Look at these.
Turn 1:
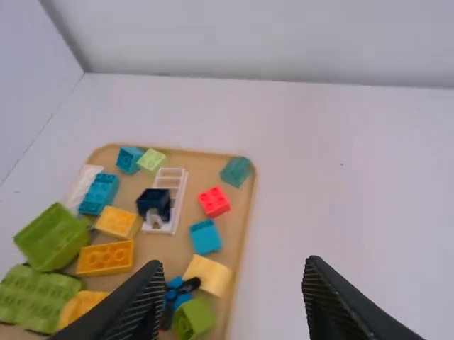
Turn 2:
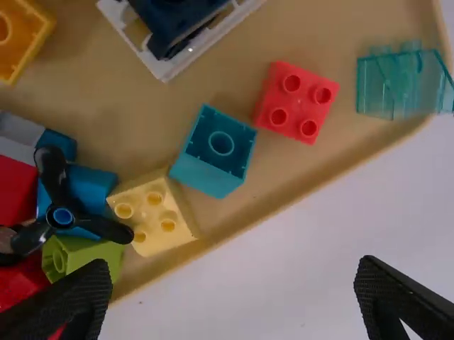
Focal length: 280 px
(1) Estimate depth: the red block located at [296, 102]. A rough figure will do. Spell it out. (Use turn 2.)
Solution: Thirteen centimetres.
